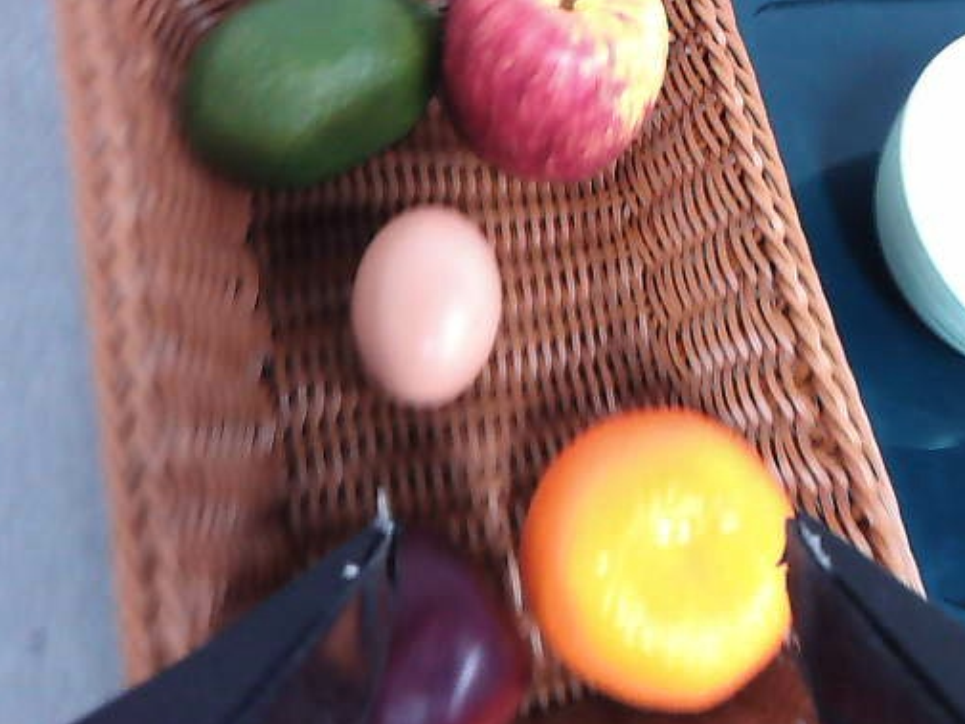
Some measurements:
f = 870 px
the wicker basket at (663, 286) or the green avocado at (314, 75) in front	green avocado
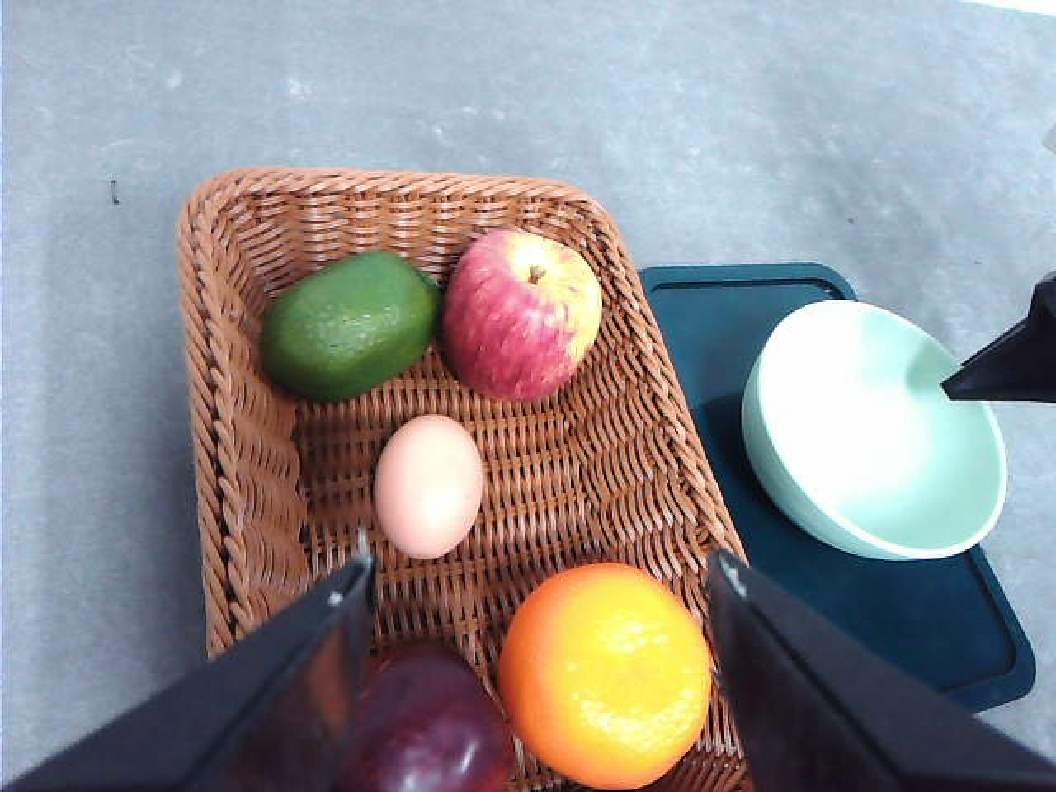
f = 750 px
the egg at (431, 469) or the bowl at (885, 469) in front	egg
